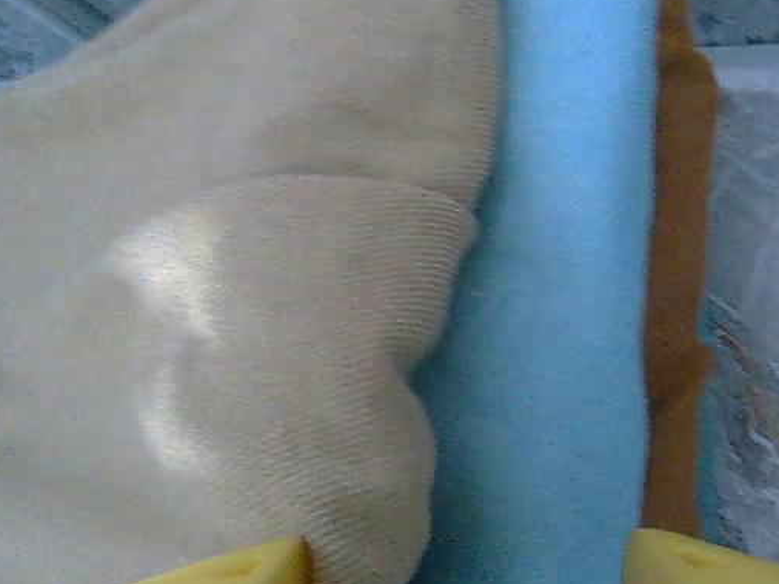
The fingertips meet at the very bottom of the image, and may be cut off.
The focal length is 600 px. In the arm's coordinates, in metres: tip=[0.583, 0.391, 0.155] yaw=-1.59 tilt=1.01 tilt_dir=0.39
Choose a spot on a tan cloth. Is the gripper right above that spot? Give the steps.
Tan cloth: pixel (220, 219)
Going straight down, the gripper lands at: (535, 571)
Error right in the picture ≈ -0.036 m
Error up in the picture ≈ 0.063 m
Picture right, in the arm's axes = (cos(yaw), sin(yaw)) = (cos(-1.59), sin(-1.59)) = (-0.019, -1.000)
Picture up, in the arm's axes = (-sin(yaw), cos(yaw)) = (1.000, -0.019)
Move = error right × picture right + error up × picture up = -0.036 × (-0.019, -1.000) + 0.063 × (1.000, -0.019) = (0.064, 0.035) m
New position = tip + move = (0.583, 0.391) + (0.064, 0.035) = (0.647, 0.426) m
Distance to move = √(0.064² + 0.035²) = 0.073 m
Lined up (within 0.02 m)? 0.073 ≥ 0.02, so no
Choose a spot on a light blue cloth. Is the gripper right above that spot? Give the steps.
Light blue cloth: pixel (531, 384)
Going straight down, the gripper lands at: (535, 571)
Error right in the picture ≈ 0.004 m
Error up in the picture ≈ 0.034 m
Picture right, in the arm's axes = (cos(yaw), sin(yaw)) = (cos(-1.59), sin(-1.59)) = (-0.019, -1.000)
Picture up, in the arm's axes = (-sin(yaw), cos(yaw)) = (1.000, -0.019)
Move = error right × picture right + error up × picture up = 0.004 × (-0.019, -1.000) + 0.034 × (1.000, -0.019) = (0.034, -0.005) m
New position = tip + move = (0.583, 0.391) + (0.034, -0.005) = (0.617, 0.386) m
Distance to move = √(0.034² + (-0.005)²) = 0.034 m
Lined up (within 0.02 m)? 0.034 ≥ 0.02, so no
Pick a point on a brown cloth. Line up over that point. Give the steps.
Brown cloth: pixel (676, 356)
Going straight down, the gripper lands at: (535, 571)
Error right in the picture ≈ 0.024 m
Error up in the picture ≈ 0.051 m
Picture right, in the arm's axes = (cos(yaw), sin(yaw)) = (cos(-1.59), sin(-1.59)) = (-0.019, -1.000)
Picture up, in the arm's axes = (-sin(yaw), cos(yaw)) = (1.000, -0.019)
Move = error right × picture right + error up × picture up = 0.024 × (-0.019, -1.000) + 0.051 × (1.000, -0.019) = (0.051, -0.025) m
New position = tip + move = (0.583, 0.391) + (0.051, -0.025) = (0.634, 0.366) m
Distance to move = √(0.051² + (-0.025)²) = 0.057 m
Lined up before the move (within 0.02 m)? 0.057 ≥ 0.02, so no
